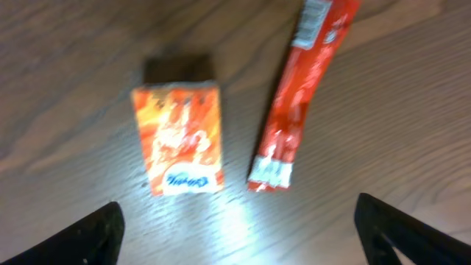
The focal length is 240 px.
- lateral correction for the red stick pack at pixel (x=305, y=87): right
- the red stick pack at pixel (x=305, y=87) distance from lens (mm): 168
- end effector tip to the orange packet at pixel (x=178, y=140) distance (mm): 68
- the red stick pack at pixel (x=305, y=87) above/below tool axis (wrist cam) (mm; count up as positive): +29
